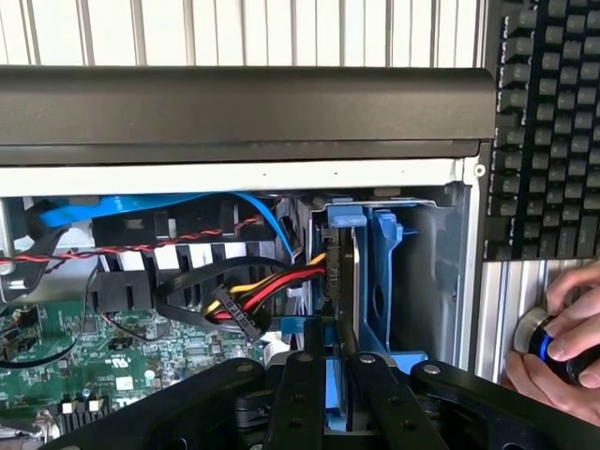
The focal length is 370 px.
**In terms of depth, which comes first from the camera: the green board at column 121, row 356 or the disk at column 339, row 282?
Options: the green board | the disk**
the disk

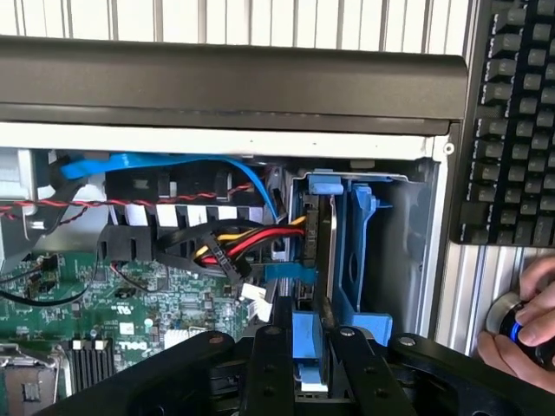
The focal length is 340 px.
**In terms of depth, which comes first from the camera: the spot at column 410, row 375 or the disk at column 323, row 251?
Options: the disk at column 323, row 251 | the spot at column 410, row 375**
the spot at column 410, row 375

